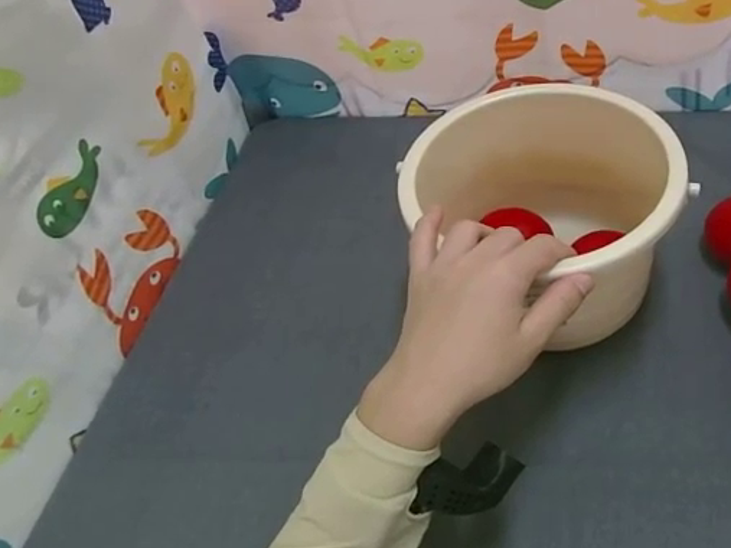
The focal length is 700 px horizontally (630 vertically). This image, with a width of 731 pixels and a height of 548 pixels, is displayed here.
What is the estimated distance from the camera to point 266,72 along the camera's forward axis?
2.610ft

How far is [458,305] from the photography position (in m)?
0.37

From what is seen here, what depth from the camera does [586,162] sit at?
1.826 ft

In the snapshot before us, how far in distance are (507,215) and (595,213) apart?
0.08 m

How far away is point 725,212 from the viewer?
0.52 m

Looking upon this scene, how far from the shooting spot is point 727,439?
1.499 feet

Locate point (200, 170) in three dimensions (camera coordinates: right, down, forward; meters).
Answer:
(-0.154, -0.114, 0.725)

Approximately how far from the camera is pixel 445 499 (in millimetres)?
389

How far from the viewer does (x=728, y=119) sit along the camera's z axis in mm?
638

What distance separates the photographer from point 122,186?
2.090 ft

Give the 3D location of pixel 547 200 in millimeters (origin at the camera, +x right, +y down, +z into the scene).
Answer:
(151, -67, 570)

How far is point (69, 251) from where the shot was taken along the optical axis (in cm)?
59.2

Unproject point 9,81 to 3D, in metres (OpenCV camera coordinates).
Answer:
(-0.226, -0.142, 0.512)
